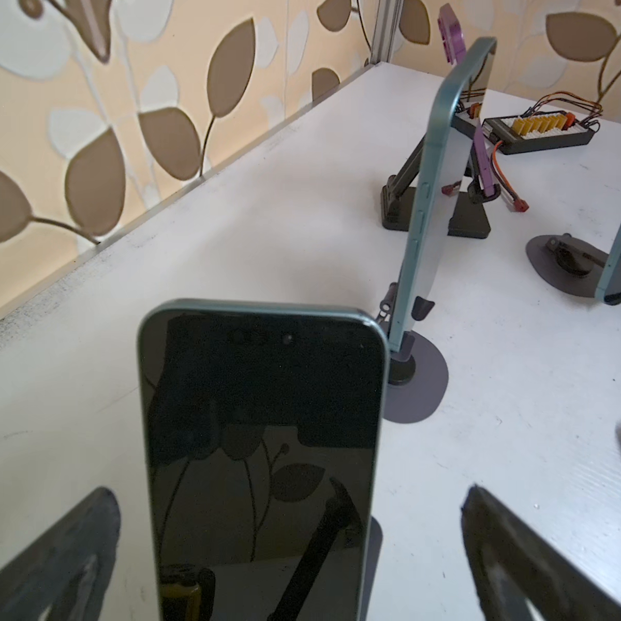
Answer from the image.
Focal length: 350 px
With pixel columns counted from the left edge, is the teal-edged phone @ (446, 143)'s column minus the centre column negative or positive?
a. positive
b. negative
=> a
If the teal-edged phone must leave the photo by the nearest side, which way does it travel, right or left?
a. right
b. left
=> a
